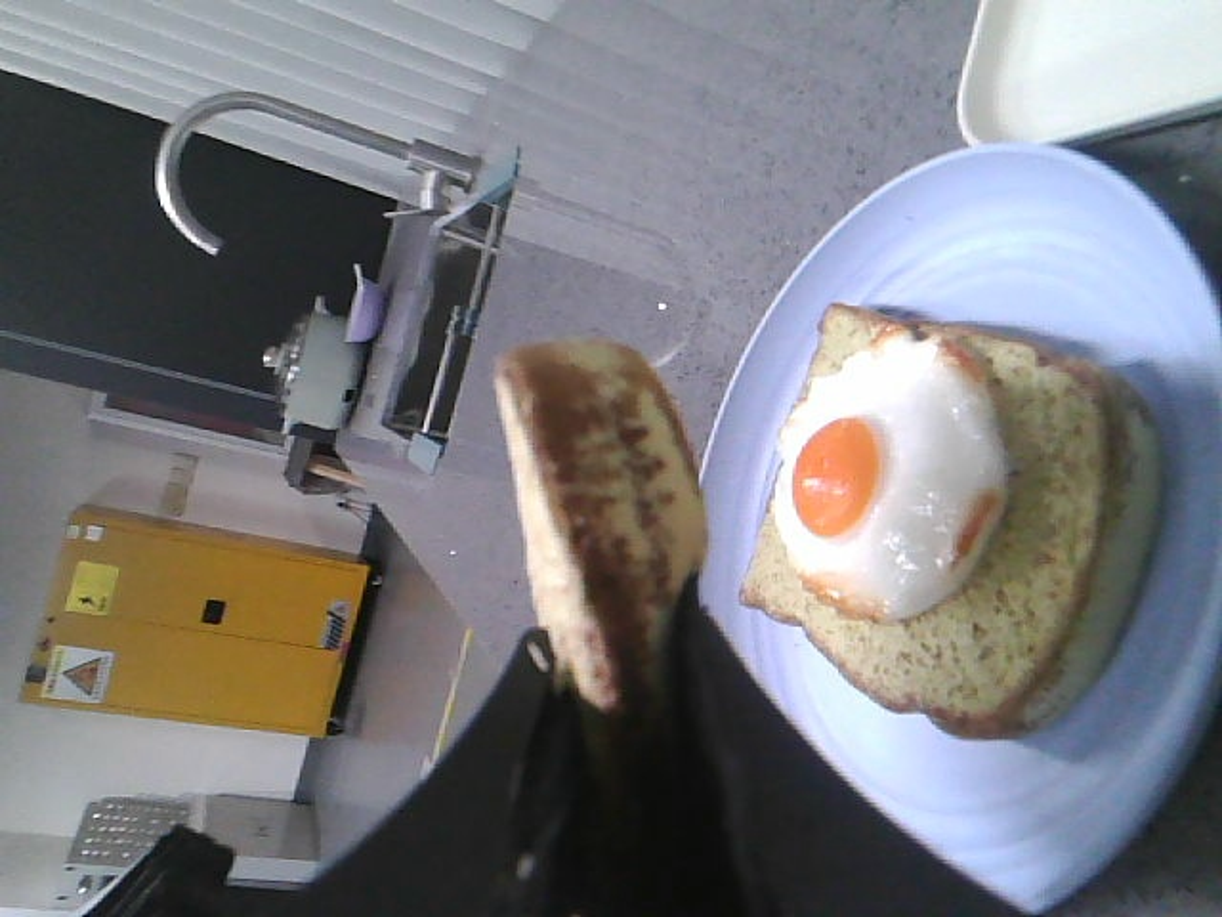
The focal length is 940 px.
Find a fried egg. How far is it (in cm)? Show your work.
Location: (888, 501)
Opposite edges: (877, 619), (906, 329)
Span in pixels = √((906 − 877)² + (619 − 329)²) = 291 px
Real span ≈ 8.7 cm
Depth = focal length × real span ÷ span in pixels = 940 × 8.7 ÷ 291 = 28.1 cm
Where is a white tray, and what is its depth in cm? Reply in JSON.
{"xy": [1058, 71], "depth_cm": 29.0}
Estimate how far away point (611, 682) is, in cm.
9.6
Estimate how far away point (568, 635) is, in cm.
10.0
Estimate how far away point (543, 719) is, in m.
0.088
